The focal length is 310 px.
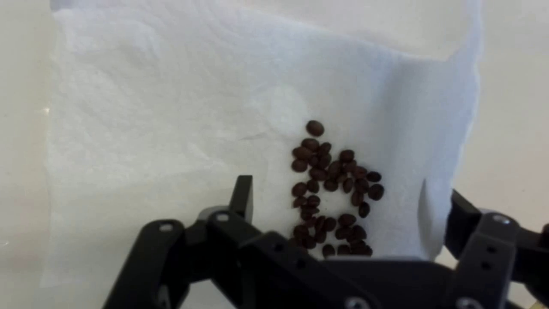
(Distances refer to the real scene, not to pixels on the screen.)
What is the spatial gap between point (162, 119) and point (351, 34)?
11.4cm

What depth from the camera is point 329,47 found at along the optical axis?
0.172 m

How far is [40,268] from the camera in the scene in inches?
7.73

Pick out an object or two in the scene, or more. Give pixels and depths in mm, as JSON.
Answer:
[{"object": "serviette", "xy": [171, 107], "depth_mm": 175}]

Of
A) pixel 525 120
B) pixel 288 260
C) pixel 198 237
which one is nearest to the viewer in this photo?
pixel 288 260

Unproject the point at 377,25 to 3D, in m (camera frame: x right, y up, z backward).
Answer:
(0.055, 0.070, -0.171)

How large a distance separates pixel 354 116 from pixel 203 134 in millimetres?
88

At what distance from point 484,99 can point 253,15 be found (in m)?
0.143

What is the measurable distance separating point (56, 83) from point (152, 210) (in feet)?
0.283

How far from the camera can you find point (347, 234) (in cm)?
20.2

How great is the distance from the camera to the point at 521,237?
0.363 feet

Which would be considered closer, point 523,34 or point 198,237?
point 198,237

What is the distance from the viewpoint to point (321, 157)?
0.615ft

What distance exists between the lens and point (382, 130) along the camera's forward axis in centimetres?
18.7

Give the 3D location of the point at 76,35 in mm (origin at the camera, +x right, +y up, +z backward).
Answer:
(-102, 62, -161)

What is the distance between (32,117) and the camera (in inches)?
6.72

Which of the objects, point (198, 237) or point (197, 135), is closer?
point (198, 237)

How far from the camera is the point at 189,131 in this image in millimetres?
179
